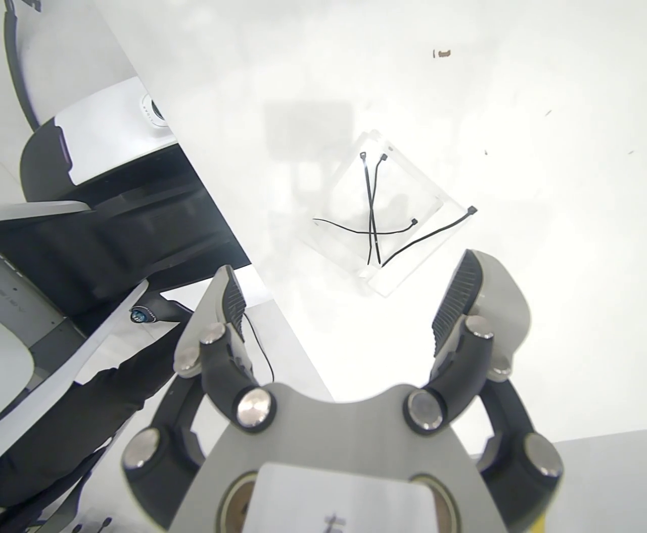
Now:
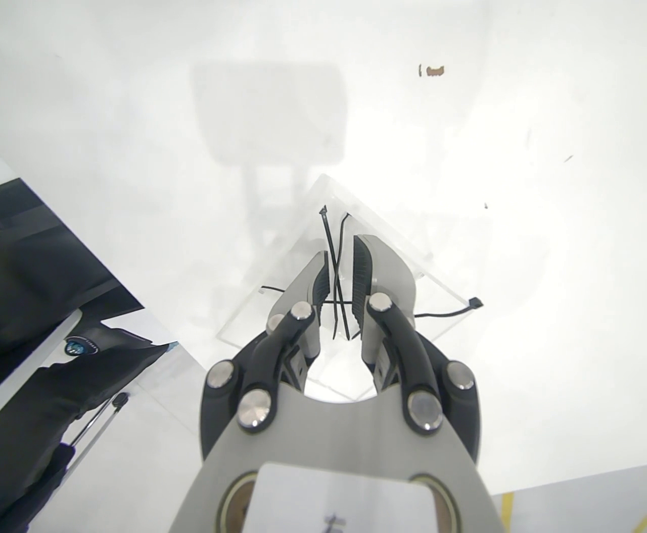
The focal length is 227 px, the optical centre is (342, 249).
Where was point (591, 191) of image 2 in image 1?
[568, 138]
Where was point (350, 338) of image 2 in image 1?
[381, 264]
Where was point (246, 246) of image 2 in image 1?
[308, 185]
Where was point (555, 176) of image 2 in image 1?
[538, 127]
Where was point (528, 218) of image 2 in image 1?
[519, 161]
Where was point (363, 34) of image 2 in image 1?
[396, 32]
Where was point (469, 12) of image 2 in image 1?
[465, 14]
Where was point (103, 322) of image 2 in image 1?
[162, 294]
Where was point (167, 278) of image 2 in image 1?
[252, 211]
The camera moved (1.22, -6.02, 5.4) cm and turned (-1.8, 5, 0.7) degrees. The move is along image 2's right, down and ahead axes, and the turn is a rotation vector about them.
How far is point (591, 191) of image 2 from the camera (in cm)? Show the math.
Same point in image 1: (568, 138)
Lens distortion: small
With the camera's turn undone = (568, 138) rotated by (1.8, -5, -0.7) degrees = (533, 136)
Parallax in x = 533 - 591 = -58 px
Pixels from centre = 533 - 342 = 191 px
Depth = (focal length * move right - pixels from centre * move ahead) / parallax = (227 * 1.22 - 191 * 5.4) / (-58) = (276.94 - 1031.4) / (-58) = -754.46 / (-58) = 13.0 cm
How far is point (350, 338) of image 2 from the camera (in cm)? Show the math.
Same point in image 1: (381, 264)
Lens distortion: small
With the camera's turn undone = (381, 264) rotated by (1.8, -5, -0.7) degrees = (361, 256)
Parallax in y = 256 - 338 = -82 px
Pixels from centre = 256 - 249 = 7 px
Depth = (focal length * move down - pixels from centre * move ahead) / parallax = (227 * (-6.02) - 7 * 5.4) / (-82) = (-1366.54 - 37.8) / (-82) = -1404.34 / (-82) = 17.1 cm
